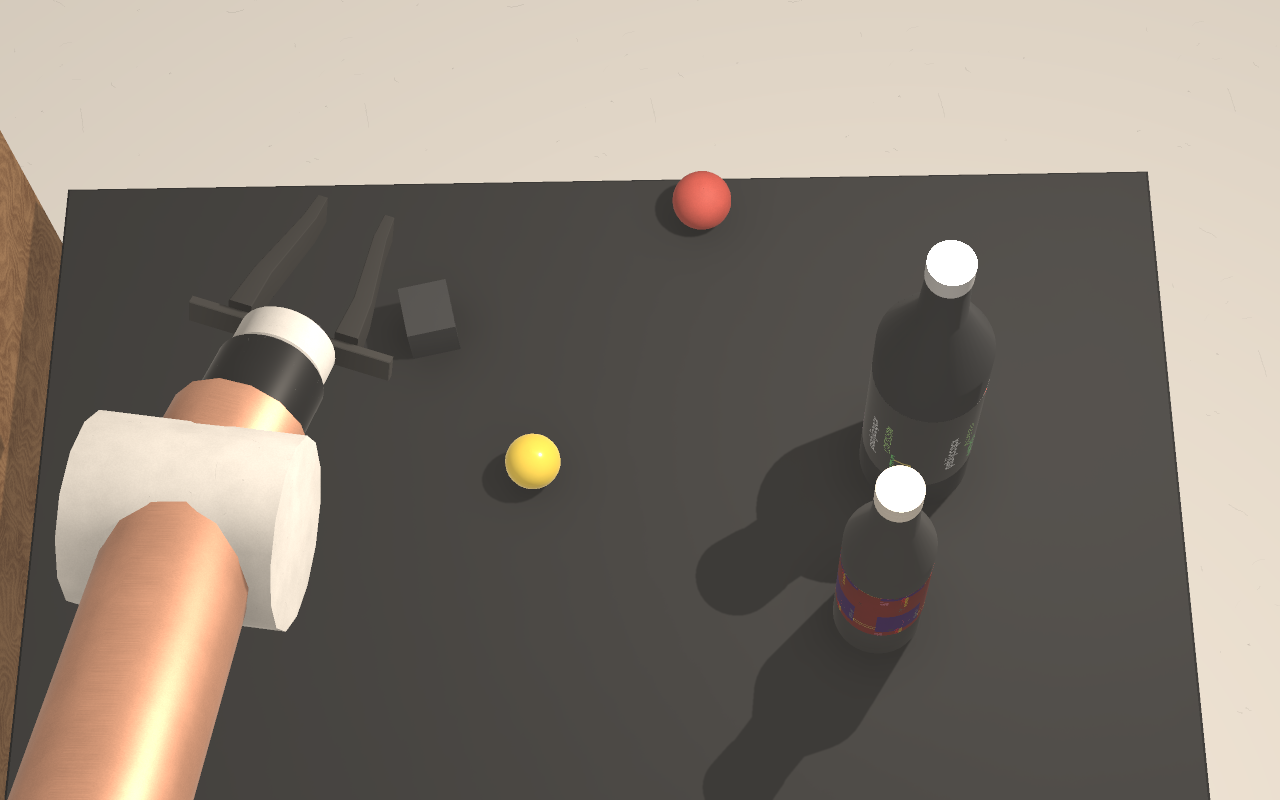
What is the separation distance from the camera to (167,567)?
1214mm

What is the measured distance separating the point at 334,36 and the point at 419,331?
1.296 meters

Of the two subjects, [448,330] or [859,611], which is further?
[448,330]

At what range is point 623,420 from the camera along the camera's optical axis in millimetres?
1694

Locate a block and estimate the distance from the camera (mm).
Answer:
(429, 319), 1688 mm

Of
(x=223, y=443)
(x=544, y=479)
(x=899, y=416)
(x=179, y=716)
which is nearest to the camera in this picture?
(x=179, y=716)

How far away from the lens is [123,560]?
122.2 cm

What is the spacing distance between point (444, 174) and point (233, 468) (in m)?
1.584

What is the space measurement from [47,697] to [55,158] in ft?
5.846

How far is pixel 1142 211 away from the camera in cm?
174.8

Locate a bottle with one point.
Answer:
(885, 565)

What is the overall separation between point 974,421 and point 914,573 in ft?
0.419

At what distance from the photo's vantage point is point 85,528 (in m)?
1.260

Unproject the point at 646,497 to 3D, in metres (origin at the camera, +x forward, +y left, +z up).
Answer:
(1.670, -0.005, -0.068)

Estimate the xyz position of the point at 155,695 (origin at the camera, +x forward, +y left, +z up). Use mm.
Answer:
(1145, 232, -142)

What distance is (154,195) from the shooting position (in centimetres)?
177.8

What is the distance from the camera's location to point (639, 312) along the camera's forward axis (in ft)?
5.667

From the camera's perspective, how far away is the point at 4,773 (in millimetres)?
1710

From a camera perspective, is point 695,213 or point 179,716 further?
point 695,213
